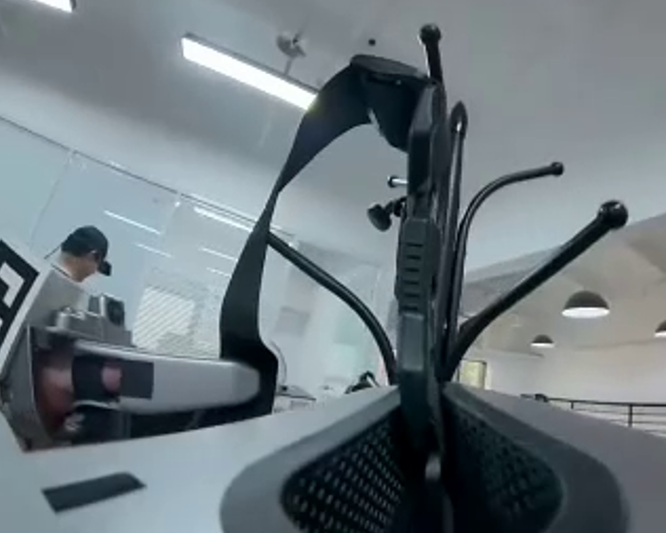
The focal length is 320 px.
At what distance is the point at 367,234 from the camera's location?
3287mm

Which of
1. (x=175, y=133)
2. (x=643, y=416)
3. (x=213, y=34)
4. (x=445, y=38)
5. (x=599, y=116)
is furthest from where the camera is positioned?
(x=643, y=416)

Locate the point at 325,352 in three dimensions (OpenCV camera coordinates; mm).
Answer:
(-90, 836, 3143)

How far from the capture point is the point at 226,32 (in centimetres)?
244.7

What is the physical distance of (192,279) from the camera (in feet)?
9.118

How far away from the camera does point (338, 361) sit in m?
3.142

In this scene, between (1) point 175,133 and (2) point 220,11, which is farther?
(1) point 175,133

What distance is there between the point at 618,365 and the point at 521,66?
5.590 metres

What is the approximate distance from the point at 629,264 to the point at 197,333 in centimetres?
520.0

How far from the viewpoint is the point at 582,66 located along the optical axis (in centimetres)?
148.4

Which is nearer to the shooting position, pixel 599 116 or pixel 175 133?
pixel 599 116

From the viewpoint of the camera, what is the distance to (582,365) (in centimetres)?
495.8

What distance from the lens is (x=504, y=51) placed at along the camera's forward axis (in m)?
1.879

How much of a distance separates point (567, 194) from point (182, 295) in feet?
9.752

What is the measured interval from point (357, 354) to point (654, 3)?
149.63 inches

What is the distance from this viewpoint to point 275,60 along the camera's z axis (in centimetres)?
262.5

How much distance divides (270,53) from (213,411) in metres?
3.144

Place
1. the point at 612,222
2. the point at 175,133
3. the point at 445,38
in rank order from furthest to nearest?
the point at 175,133
the point at 445,38
the point at 612,222

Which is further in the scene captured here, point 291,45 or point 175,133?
point 175,133

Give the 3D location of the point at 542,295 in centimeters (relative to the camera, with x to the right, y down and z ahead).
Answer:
(364.7, 60.9, 481.2)

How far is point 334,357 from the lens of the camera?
314.4 cm

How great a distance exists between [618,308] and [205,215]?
6160 millimetres

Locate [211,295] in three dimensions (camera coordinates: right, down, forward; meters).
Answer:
(-1.034, 0.254, 2.801)
